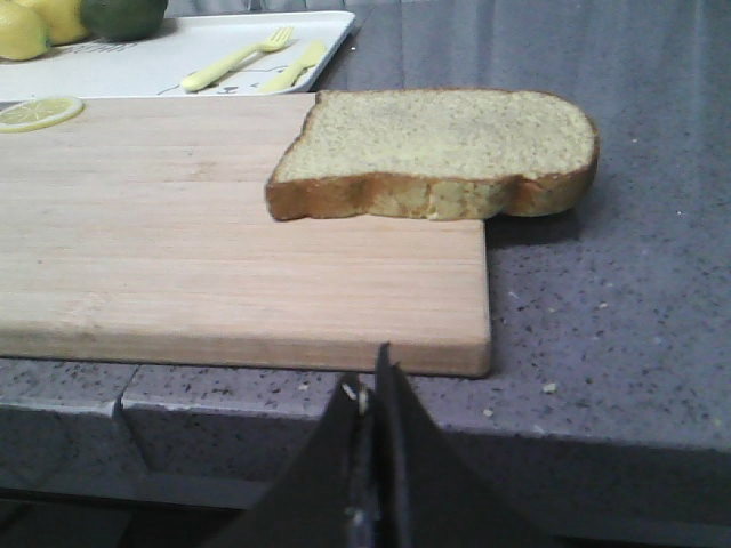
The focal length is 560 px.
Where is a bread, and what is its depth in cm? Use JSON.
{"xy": [440, 150], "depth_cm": 25.5}
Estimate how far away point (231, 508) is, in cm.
20.4
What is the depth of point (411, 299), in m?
0.197
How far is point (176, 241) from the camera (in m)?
0.238
